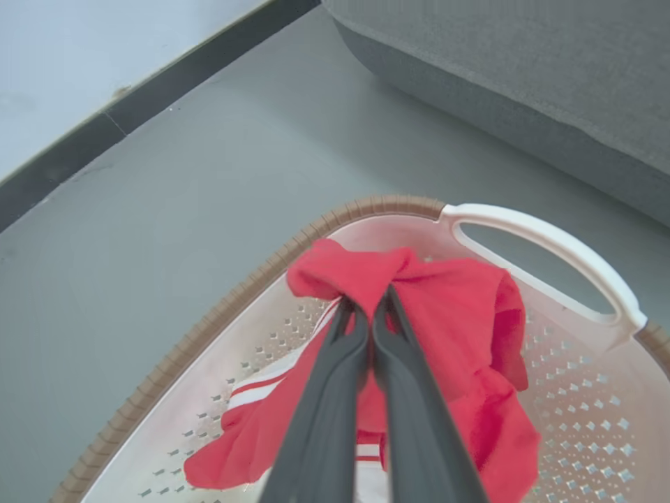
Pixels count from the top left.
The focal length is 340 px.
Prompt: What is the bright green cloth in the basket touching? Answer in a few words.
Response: The cloth is red, not green.

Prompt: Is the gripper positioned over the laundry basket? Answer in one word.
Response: Yes

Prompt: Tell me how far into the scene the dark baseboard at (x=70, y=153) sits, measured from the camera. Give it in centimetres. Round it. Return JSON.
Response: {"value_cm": 53}

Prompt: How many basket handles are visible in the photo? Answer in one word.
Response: One

